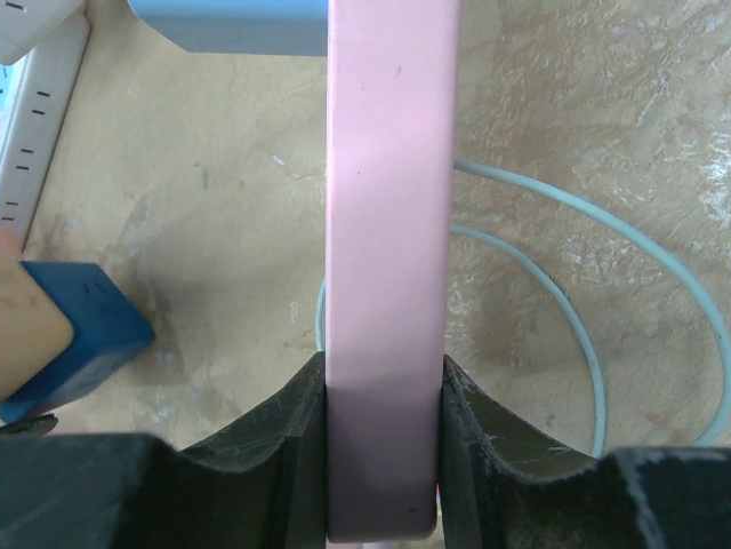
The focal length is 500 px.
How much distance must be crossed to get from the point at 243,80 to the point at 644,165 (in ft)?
0.63

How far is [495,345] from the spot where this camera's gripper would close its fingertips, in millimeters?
55

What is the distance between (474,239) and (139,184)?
0.22m

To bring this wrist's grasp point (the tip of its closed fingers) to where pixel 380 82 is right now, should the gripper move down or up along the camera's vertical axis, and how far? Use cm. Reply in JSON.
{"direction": "up", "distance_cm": 6.8}

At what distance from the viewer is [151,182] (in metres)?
0.30

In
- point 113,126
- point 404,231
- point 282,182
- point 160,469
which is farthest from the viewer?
point 113,126

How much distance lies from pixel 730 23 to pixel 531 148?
0.217 ft

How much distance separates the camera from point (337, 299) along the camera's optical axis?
0.11 meters

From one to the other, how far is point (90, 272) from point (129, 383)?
3.03 inches

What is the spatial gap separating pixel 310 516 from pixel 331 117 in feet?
0.27

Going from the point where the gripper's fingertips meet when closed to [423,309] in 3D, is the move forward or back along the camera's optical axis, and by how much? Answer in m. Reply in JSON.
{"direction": "back", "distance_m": 0.038}

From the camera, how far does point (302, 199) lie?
234mm

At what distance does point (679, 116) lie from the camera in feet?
0.48

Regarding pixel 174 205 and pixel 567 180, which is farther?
pixel 174 205

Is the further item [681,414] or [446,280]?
[681,414]

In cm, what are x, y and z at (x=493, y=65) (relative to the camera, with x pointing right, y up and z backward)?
(4.8, 7.7, -18.1)

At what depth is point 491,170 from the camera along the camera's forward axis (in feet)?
0.60

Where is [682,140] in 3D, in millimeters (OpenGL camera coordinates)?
(98, 42, -148)

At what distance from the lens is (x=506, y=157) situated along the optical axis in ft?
0.59

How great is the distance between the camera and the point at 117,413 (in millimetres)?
326

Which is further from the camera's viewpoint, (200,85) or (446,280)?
(200,85)

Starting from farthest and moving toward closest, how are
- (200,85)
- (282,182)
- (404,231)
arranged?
(200,85), (282,182), (404,231)

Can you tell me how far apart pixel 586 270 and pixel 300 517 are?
0.12m

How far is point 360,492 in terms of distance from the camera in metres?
0.11

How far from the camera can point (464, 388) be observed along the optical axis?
0.359ft

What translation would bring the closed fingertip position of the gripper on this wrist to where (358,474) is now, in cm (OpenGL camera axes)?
(-0.8, -1.7, 3.5)

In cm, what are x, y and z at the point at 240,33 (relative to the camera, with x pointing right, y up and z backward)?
(-3.1, 5.9, -12.4)
